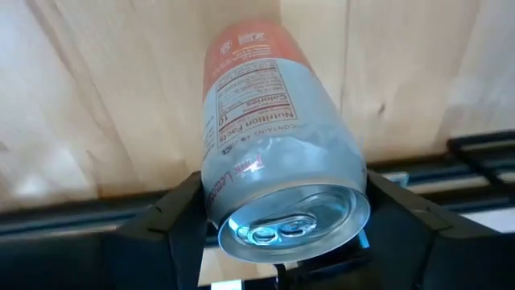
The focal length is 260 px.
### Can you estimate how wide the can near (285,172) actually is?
Around 5.2 cm

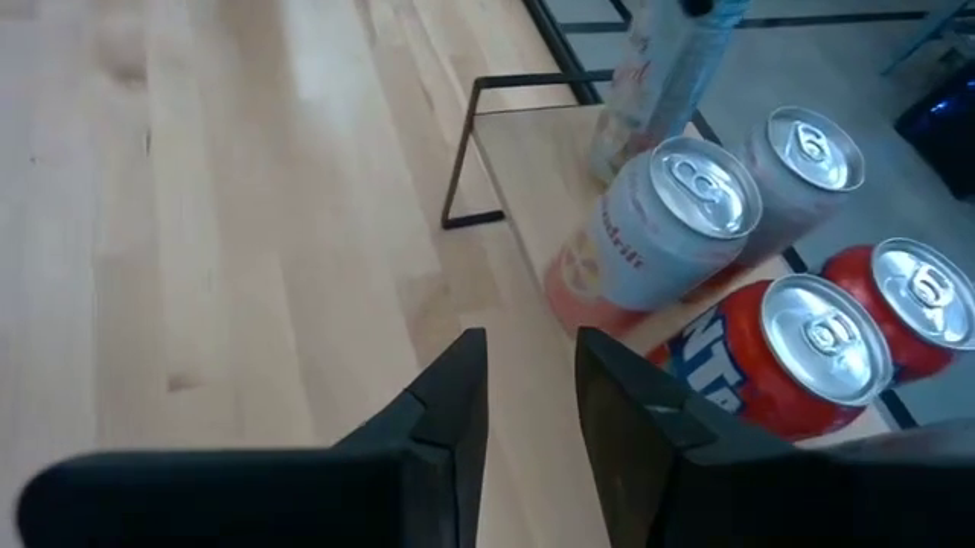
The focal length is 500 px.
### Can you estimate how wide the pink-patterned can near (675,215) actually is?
Around 6.1 cm

